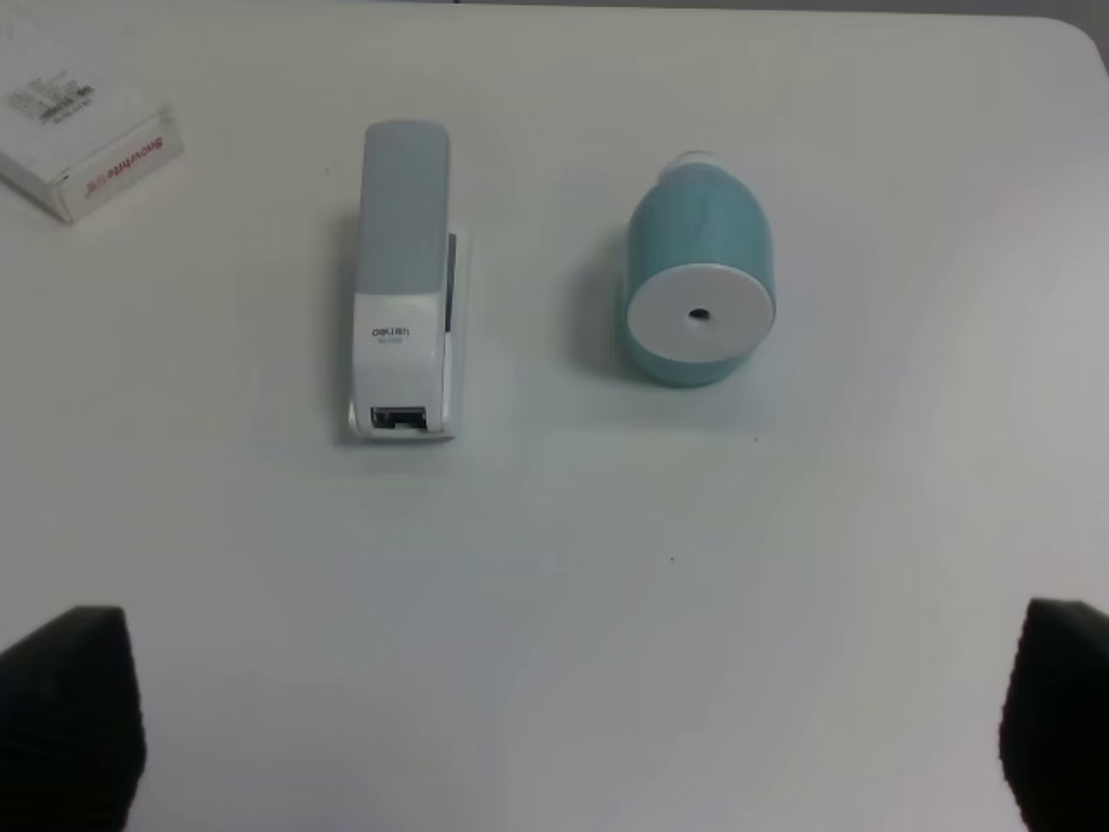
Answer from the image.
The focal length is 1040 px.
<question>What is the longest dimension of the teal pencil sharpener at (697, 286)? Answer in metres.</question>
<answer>0.100 m</answer>
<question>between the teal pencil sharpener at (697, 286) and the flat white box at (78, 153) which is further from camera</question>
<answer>the flat white box</answer>
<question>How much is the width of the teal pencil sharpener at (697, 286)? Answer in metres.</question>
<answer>0.058 m</answer>
